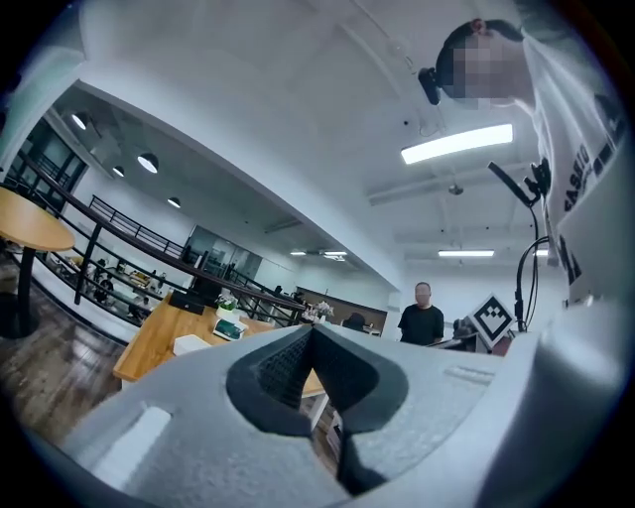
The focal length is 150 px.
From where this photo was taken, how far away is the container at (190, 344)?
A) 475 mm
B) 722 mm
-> A
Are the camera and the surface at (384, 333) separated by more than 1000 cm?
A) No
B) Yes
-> A
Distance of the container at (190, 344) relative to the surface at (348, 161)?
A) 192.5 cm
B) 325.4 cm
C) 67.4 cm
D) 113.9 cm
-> B
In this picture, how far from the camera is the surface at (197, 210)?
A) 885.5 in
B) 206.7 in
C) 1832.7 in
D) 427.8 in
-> B
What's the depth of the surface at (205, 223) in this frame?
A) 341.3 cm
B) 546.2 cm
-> B
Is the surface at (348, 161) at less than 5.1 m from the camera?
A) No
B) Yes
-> B
